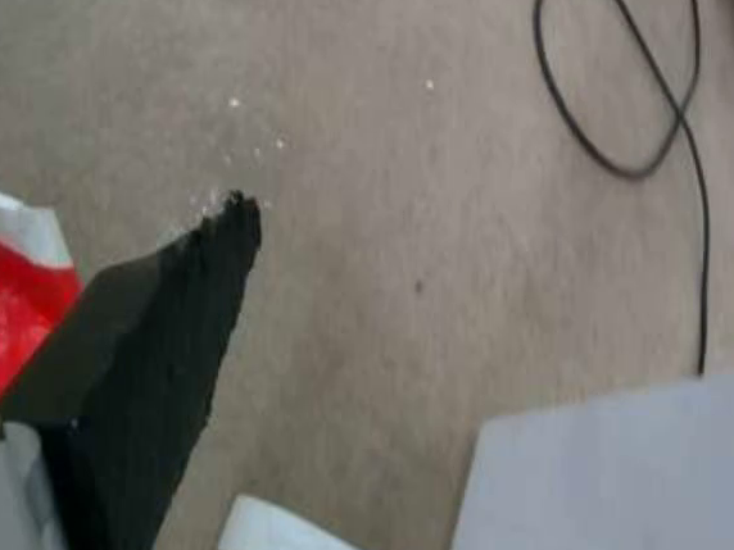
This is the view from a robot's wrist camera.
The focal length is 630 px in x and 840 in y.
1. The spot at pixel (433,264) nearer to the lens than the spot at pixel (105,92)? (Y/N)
N
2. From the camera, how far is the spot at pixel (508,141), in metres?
Around 0.529 metres
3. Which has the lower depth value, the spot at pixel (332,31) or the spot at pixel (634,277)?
The spot at pixel (332,31)
